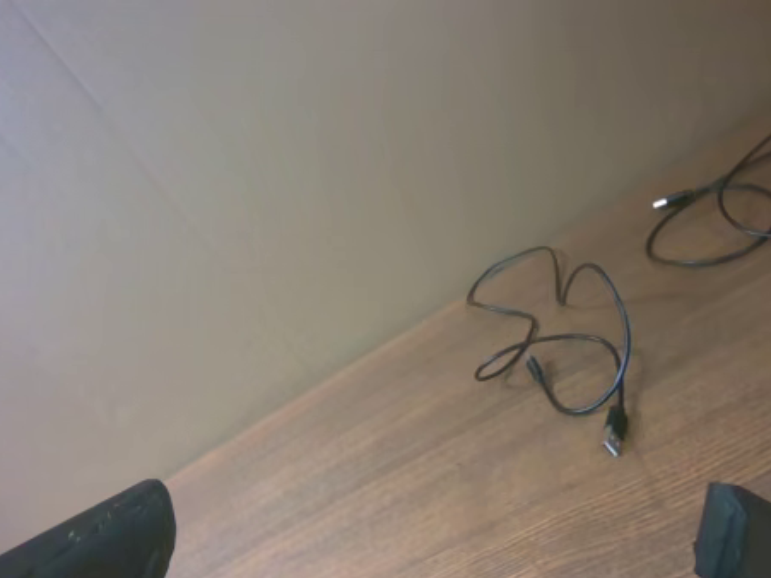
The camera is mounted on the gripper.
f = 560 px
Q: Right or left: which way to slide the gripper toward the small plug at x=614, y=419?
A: right
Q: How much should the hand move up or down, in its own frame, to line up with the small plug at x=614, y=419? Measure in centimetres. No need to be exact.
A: 13cm down
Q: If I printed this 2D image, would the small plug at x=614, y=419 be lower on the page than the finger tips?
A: no
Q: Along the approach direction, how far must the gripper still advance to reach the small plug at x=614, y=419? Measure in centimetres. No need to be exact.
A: 21cm
